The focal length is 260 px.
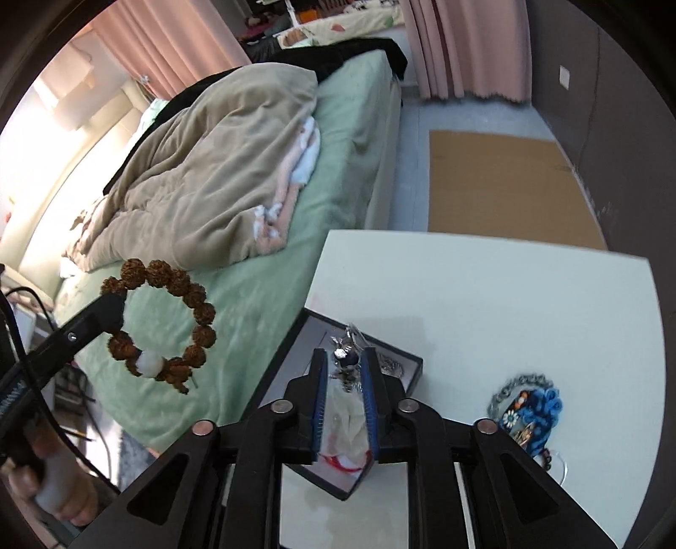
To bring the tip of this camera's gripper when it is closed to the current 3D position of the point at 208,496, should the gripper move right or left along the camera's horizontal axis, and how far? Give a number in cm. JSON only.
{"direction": "left", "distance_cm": 3.4}

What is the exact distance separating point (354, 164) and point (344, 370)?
430 mm

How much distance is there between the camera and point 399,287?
257 mm

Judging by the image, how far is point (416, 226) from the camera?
83.3 centimetres

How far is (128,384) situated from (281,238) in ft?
1.27

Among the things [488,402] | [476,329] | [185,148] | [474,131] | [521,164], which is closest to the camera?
[488,402]

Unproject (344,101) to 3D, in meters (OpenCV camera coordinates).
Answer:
(0.006, -0.476, 0.531)

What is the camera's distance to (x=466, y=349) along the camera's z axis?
0.687 feet

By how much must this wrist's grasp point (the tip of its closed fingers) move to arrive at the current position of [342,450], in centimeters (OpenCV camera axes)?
(0.0, 10.2, 6.6)

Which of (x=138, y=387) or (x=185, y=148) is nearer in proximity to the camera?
(x=138, y=387)

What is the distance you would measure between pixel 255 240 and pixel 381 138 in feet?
1.75

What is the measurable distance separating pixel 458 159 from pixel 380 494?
3.700 feet

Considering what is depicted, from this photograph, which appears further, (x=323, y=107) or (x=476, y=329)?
(x=323, y=107)

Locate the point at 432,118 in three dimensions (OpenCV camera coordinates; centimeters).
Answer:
(47.8, -90.5, 109.6)

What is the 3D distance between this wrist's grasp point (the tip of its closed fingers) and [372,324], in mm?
124

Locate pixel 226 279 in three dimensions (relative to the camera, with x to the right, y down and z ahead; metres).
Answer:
(-0.163, -0.016, 0.344)

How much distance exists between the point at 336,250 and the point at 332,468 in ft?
0.76

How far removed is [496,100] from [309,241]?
5.342 feet

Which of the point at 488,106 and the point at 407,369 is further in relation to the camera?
the point at 488,106

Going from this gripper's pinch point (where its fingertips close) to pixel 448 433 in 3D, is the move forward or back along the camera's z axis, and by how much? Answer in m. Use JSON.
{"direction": "back", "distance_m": 0.062}

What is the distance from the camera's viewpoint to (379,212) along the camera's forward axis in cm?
62.6

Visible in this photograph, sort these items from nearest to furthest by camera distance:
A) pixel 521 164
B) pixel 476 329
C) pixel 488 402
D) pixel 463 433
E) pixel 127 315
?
pixel 463 433
pixel 488 402
pixel 476 329
pixel 127 315
pixel 521 164

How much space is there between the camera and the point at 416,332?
0.762 feet

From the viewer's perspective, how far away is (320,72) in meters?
0.67

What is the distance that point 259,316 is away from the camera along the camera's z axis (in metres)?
0.30

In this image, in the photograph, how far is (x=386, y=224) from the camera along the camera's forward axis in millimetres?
703

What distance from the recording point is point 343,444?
7.63 inches
